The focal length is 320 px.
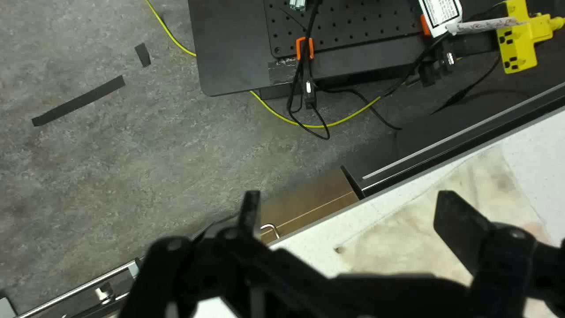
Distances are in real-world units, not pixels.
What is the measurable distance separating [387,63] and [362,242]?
0.30 meters

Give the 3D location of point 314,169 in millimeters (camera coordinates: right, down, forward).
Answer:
(139, 44, 1448)

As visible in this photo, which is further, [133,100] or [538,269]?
[133,100]

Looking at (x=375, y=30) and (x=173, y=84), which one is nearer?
(x=375, y=30)

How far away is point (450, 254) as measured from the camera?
0.50m

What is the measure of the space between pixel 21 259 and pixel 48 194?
376 mm

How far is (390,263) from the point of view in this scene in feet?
1.69

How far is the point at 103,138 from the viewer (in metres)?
1.59

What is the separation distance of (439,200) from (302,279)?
9.8cm

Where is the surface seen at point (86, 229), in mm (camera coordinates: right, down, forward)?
(-992, 354, 1630)

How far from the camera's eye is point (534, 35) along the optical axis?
48.3 cm

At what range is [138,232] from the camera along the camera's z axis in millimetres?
1602

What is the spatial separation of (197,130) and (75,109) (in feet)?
2.09

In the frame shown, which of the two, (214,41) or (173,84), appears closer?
(214,41)

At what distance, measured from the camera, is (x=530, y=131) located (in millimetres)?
475

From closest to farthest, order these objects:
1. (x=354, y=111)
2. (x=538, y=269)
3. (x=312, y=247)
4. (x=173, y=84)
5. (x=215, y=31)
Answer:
(x=538, y=269) < (x=312, y=247) < (x=215, y=31) < (x=354, y=111) < (x=173, y=84)

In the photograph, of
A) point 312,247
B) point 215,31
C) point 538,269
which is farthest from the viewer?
point 215,31

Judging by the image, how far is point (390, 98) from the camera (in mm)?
1365

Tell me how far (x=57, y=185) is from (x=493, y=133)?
6.082ft

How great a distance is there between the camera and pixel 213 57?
0.58 m

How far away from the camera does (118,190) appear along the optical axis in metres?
1.60

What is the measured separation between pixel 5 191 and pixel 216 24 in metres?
1.75

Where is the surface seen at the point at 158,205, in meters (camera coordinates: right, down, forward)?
(-0.610, 0.223, 1.578)
